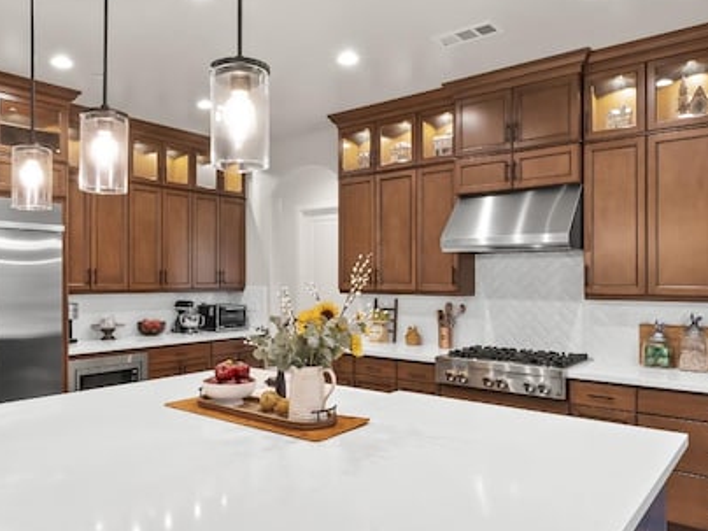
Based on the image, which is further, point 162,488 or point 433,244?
point 433,244

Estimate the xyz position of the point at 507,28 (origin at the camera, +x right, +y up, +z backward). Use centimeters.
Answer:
(81, 126, -345)

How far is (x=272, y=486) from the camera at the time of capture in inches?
56.5

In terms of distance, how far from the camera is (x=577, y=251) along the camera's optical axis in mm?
4200

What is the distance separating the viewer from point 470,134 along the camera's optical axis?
4359mm

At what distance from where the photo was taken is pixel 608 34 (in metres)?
3.59

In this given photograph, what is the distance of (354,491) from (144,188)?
4.29 metres

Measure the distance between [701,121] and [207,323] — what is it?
4.13 metres

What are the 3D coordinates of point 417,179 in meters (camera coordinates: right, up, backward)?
(0.46, 0.63, -4.70)

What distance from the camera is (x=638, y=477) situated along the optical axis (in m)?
1.60

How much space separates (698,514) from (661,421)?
479 mm

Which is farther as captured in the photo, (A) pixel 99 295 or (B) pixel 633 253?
(A) pixel 99 295

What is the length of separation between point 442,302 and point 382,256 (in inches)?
22.8

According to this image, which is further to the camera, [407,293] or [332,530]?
[407,293]

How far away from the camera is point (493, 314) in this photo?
4.60m

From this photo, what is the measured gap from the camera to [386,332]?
5080mm

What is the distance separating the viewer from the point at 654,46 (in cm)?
367

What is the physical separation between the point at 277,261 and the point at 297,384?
3.99 meters

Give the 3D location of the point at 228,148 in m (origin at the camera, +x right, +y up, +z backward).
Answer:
(-0.34, 0.31, -1.64)

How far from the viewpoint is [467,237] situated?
13.8 ft

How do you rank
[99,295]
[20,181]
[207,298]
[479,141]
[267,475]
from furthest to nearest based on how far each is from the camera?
[207,298]
[99,295]
[479,141]
[20,181]
[267,475]

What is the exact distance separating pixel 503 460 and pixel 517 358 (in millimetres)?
2406

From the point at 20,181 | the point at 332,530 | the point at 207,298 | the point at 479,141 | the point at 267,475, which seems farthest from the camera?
the point at 207,298
